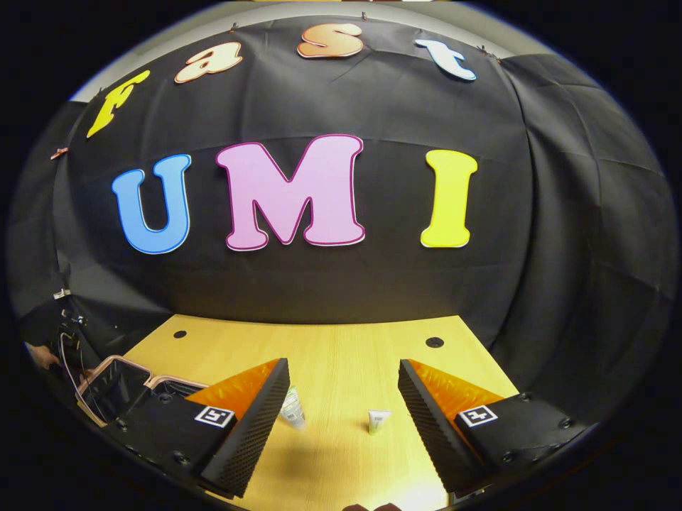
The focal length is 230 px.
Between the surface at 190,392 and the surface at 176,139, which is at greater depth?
the surface at 176,139

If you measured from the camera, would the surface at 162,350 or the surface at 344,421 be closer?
the surface at 344,421

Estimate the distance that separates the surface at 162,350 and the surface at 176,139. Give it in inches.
30.7 inches

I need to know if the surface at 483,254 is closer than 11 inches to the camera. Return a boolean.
false

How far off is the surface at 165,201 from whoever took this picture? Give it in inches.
20.3 inches

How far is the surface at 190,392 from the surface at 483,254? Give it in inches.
37.7 inches

